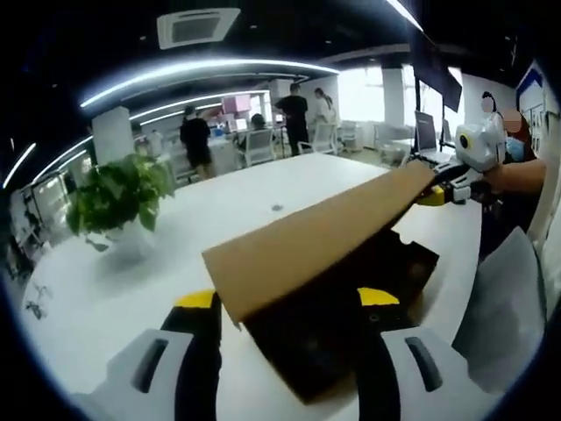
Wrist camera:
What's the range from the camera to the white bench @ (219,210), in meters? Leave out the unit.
0.634
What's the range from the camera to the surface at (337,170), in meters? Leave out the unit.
0.928
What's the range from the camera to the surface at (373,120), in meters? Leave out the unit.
4.369
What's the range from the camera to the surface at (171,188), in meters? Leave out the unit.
0.502
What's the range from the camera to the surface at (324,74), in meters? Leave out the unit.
4.856
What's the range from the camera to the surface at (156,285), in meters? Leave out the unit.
0.327
